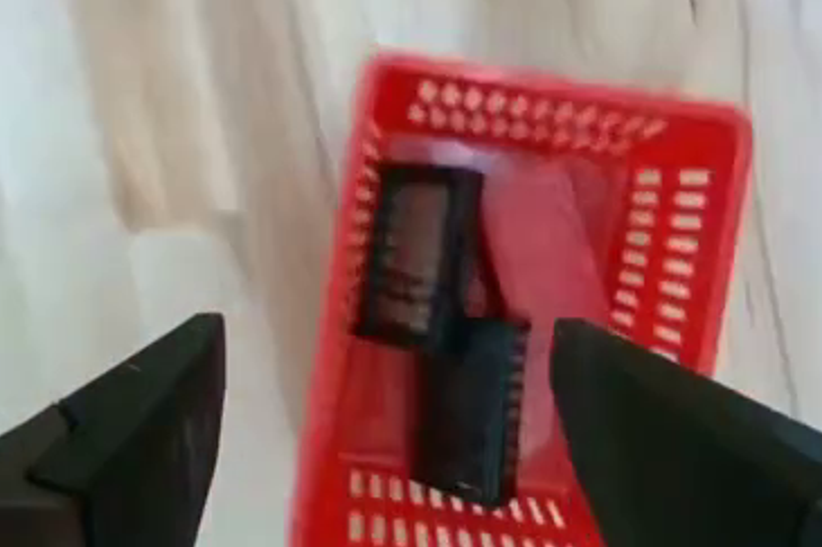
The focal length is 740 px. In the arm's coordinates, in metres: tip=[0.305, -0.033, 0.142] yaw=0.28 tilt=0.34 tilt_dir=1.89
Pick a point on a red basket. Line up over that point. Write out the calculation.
Red basket: pixel (377, 525)
Going straight down, the gripper lands at: (360, 274)
Offset right in the picture ≈ 0.006 m
Offset up in the picture ≈ -0.081 m
Picture right, in the arm's axes = (cos(yaw), sin(yaw)) = (cos(0.28), sin(0.28)) = (0.961, 0.276)
Picture up, in the arm's axes = (-sin(yaw), cos(yaw)) = (-0.276, 0.961)
Move = offset right * picture right + offset up * picture up = 0.006 * (0.961, 0.276) + (-0.081) * (-0.276, 0.961) = (0.028, -0.076) m
Goal = tip + move = (0.305, -0.033) + (0.028, -0.076) = (0.333, -0.109) m
Length of the move = sqrt(0.028^2 + (-0.076)^2) = 0.081 m
Lined up before moving (within 0.02 m)? 0.081 >= 0.02, so no
